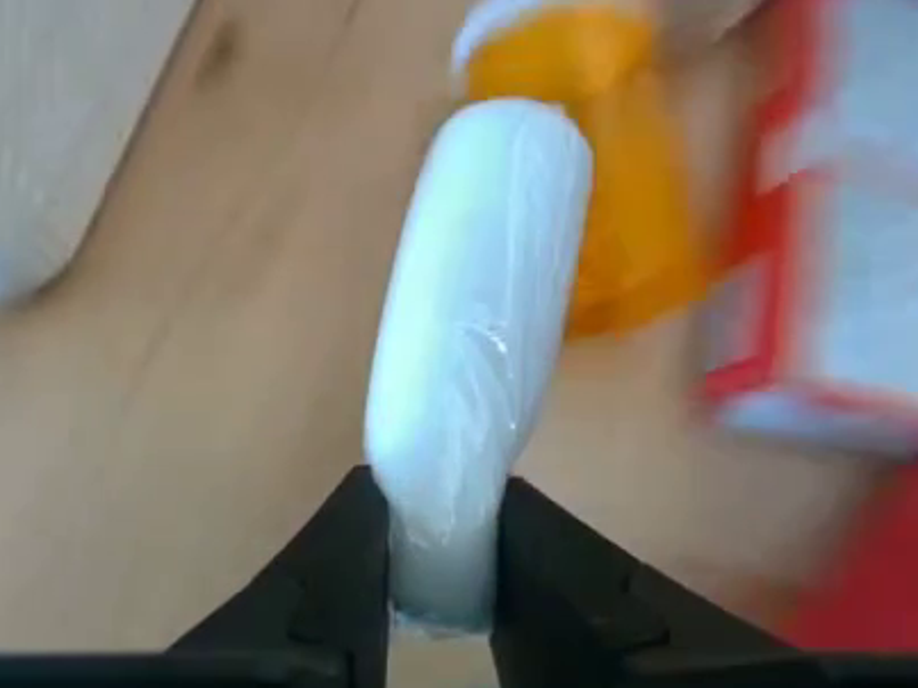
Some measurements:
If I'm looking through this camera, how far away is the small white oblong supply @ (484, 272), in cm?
It's about 9.7 centimeters away.

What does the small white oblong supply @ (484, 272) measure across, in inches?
0.9 inches

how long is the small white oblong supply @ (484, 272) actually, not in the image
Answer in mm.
Around 73 millimeters long.

